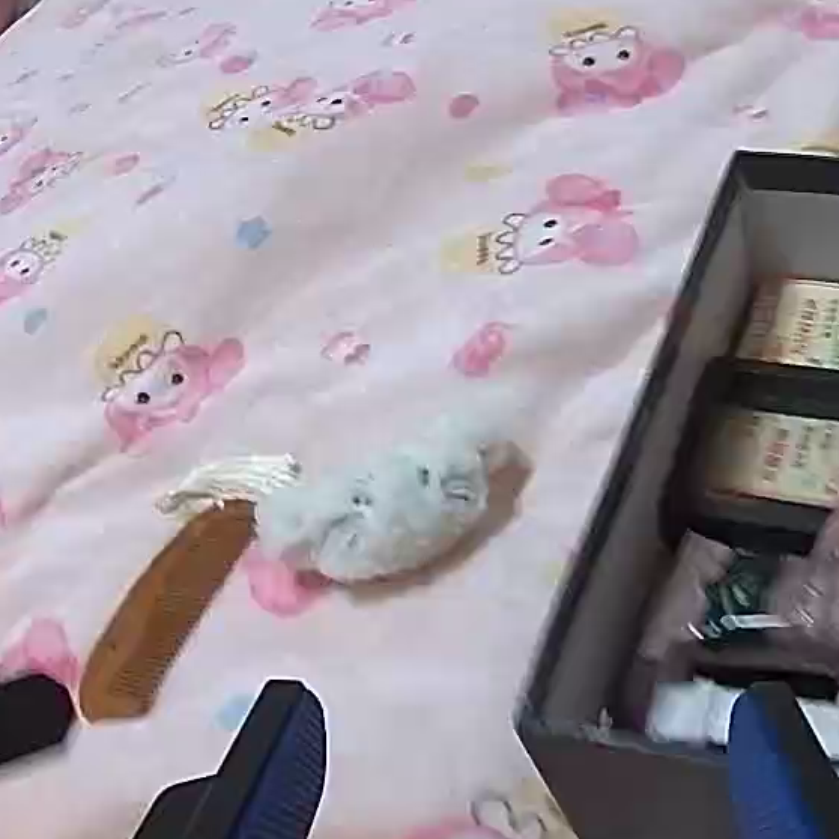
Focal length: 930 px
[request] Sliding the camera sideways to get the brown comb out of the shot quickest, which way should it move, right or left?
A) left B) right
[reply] B
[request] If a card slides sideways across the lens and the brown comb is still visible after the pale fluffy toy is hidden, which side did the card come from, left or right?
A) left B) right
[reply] B
